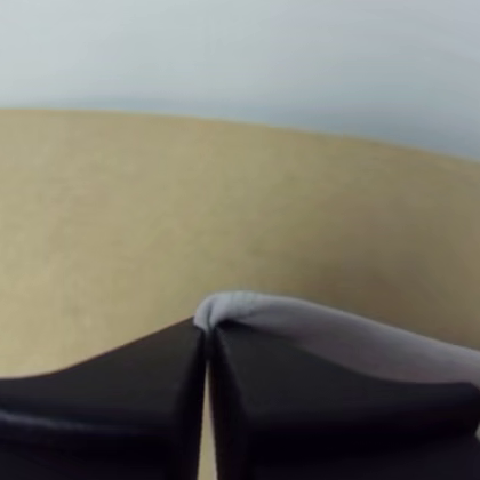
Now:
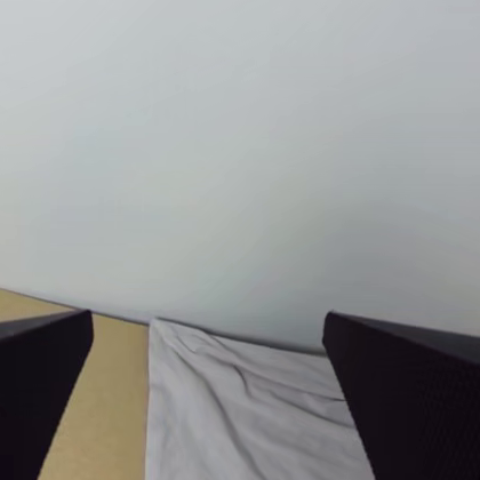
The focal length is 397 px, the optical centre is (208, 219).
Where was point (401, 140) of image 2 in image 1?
out of view
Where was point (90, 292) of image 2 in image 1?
[129, 70]
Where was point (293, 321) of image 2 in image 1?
[448, 102]
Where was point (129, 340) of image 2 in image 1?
[202, 135]
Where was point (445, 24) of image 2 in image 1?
out of view
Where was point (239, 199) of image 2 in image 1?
out of view
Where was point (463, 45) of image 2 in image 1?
out of view
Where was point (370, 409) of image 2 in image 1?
on the gripper
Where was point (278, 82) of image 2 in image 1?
out of view
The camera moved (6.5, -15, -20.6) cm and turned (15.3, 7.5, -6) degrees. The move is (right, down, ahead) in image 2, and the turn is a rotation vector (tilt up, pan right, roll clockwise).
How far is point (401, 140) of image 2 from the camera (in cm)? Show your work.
Match in image 1: out of view, so can't triangulate
Depth by eye ≈ 40.9 cm
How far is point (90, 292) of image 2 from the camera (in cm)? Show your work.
Match in image 1: (129, 70)
Lens distortion: too large to triangulate
Depth by eye ≈ 53.2 cm
